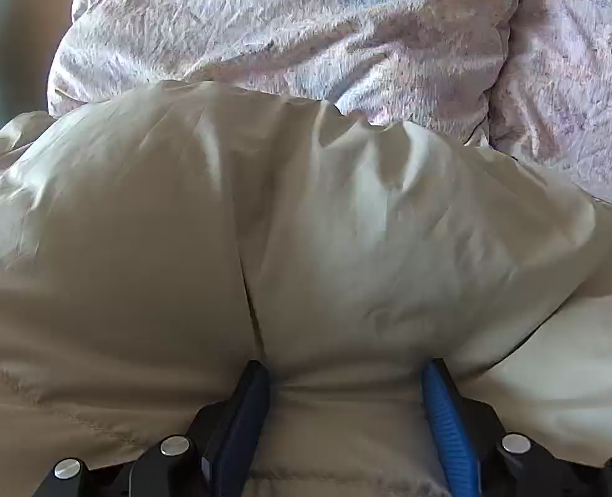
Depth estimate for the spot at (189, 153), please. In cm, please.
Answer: About 10.4 cm.
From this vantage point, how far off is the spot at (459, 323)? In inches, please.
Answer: That's 4.2 in.
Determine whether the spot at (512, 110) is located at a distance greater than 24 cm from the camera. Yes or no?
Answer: Yes.
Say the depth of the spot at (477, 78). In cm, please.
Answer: It's 30.3 cm away.
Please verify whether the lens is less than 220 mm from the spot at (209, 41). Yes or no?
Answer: No.
